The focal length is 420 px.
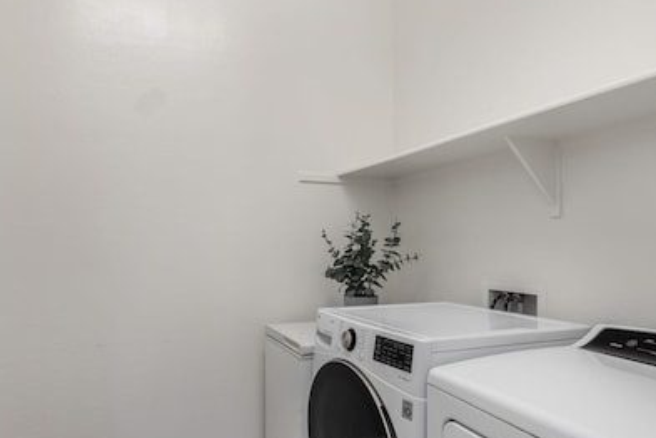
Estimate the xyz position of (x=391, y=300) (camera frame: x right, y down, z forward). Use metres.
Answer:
(0.34, 0.47, 2.43)

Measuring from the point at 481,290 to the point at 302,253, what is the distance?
0.88 meters

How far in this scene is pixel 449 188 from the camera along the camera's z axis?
2137 millimetres

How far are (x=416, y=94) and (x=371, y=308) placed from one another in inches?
50.2

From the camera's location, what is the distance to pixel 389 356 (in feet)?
3.78

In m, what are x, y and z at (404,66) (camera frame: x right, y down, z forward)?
(0.40, -0.83, 2.51)

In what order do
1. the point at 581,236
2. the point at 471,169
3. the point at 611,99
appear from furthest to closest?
1. the point at 471,169
2. the point at 581,236
3. the point at 611,99

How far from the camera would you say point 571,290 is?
1537 millimetres

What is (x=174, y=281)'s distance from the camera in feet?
6.44

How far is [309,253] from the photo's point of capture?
228 cm

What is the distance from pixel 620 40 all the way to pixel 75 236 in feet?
7.02

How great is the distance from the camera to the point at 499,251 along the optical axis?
1839mm

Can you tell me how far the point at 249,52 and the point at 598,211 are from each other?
1.69 metres

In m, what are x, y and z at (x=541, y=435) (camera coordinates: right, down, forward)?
(0.36, 0.38, 0.74)

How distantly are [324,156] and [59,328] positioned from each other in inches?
61.8

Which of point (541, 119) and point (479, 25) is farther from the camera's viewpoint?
point (479, 25)

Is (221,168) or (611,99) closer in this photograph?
(611,99)

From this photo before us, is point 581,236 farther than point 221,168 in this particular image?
No

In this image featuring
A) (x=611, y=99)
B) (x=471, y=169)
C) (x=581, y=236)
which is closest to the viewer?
(x=611, y=99)

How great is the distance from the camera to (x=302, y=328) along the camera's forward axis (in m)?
1.95

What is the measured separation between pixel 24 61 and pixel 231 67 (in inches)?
36.3

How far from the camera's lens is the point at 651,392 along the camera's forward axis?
89 cm

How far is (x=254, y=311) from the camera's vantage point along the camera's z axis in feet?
6.93
